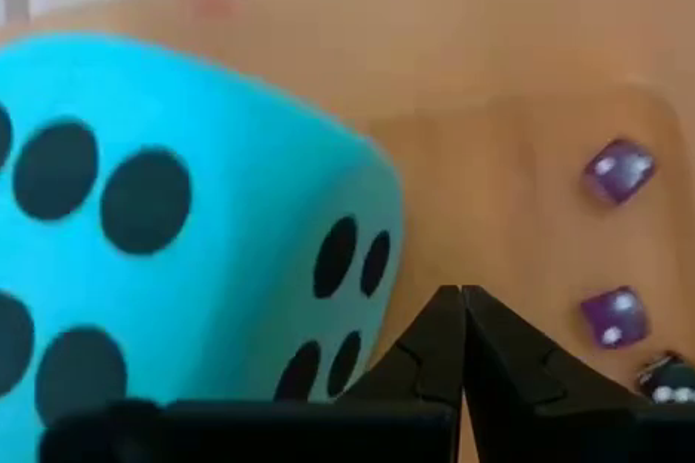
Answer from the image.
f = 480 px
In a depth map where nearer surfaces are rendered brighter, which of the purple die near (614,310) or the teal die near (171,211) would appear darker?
the purple die
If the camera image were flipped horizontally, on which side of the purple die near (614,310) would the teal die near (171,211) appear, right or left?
right
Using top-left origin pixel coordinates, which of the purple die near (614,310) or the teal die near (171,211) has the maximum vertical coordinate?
the purple die
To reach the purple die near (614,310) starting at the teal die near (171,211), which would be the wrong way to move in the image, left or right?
left
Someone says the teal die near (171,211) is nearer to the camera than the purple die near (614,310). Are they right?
yes
